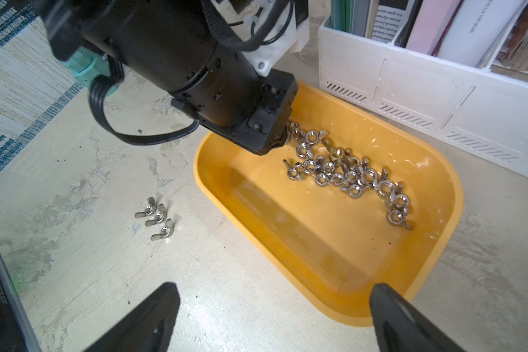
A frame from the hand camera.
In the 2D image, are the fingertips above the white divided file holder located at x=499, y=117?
no
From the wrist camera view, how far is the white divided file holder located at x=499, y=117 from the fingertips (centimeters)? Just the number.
25.0
